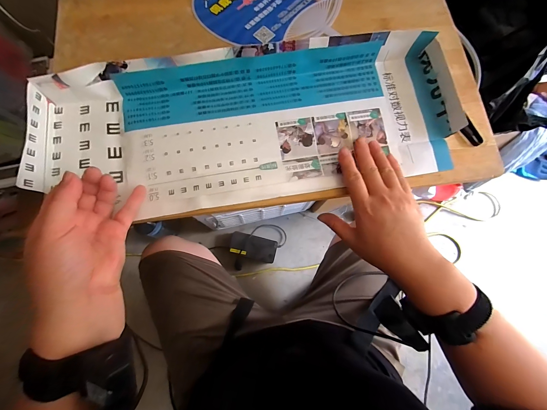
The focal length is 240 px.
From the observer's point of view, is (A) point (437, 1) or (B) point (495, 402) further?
(A) point (437, 1)

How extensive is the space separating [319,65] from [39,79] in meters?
0.328

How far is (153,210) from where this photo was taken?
0.930 feet

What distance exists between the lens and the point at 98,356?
0.629 ft

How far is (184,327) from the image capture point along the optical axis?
18.59 inches

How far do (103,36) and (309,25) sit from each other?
0.956ft

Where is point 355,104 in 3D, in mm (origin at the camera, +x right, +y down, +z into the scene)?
(108, -131, 320)

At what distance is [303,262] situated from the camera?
970 mm

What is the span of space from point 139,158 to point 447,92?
0.392 metres

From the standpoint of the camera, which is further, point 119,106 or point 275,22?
point 275,22

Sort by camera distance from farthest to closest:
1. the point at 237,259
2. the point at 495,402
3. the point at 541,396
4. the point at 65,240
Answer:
the point at 237,259 → the point at 495,402 → the point at 541,396 → the point at 65,240

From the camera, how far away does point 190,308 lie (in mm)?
491

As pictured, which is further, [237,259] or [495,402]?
[237,259]

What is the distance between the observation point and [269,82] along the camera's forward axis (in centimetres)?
32.6

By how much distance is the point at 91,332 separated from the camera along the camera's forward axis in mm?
210

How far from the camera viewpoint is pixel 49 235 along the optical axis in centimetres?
19.4

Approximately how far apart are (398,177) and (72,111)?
41.2 centimetres

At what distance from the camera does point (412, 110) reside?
322mm

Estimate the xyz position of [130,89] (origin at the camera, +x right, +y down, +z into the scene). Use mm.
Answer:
(-181, -147, 309)

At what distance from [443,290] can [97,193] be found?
0.378 m

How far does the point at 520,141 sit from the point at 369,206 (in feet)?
2.018

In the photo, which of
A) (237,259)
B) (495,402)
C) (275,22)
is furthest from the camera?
(237,259)

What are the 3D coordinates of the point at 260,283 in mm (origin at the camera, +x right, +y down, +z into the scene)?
(-50, 297, 924)
